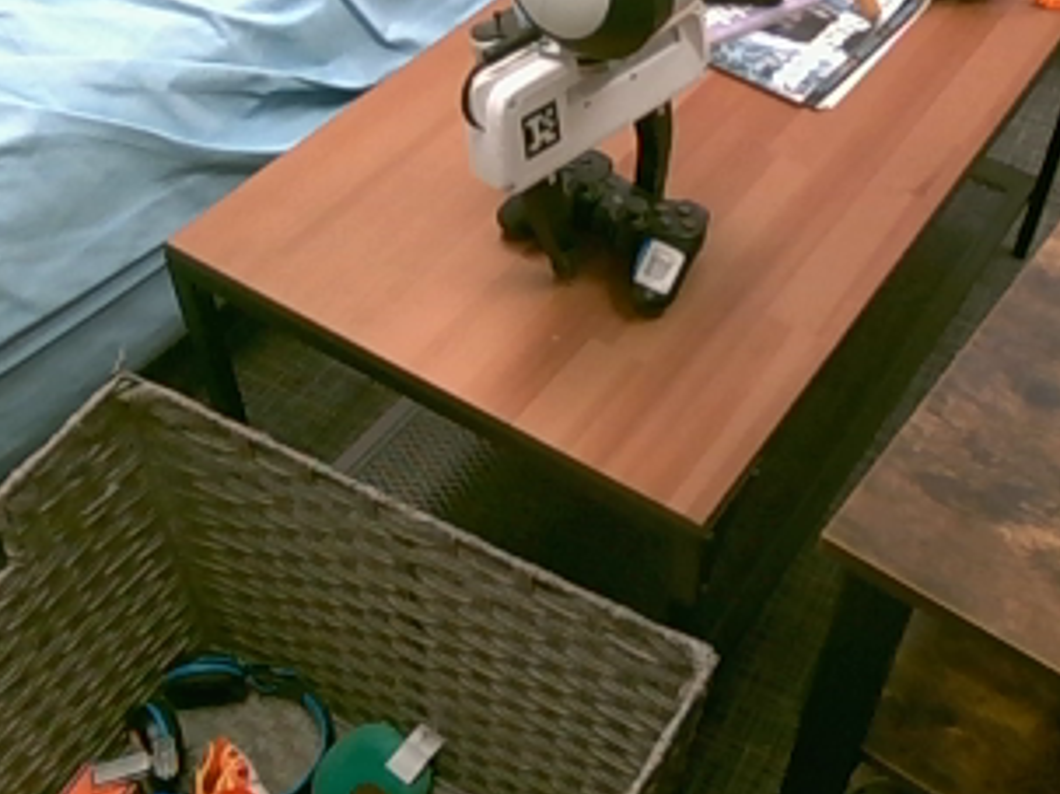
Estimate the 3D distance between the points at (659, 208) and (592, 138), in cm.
11.2
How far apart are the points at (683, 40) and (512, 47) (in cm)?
14.7
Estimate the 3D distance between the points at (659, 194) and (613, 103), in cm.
10.6
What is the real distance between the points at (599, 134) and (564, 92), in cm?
4.7
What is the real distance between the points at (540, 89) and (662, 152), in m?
0.151
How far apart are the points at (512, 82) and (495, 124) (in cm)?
2.8
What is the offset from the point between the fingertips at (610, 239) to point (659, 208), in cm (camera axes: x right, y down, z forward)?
3.5, -2.4, 1.0
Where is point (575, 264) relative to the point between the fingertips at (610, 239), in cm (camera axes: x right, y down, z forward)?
-2.2, 2.0, -3.8
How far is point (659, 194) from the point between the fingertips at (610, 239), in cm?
4.9
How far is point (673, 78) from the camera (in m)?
0.957
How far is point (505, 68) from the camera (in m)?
0.852
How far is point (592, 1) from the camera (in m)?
0.711
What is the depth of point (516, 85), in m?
0.847
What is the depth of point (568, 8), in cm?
72.0
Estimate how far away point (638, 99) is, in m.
0.937
